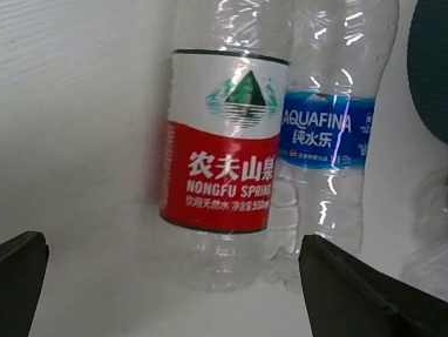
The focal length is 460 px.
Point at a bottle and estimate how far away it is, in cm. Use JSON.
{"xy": [236, 6], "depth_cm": 23.0}
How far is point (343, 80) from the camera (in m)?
0.265
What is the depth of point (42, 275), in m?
0.151
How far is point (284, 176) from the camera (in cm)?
28.8
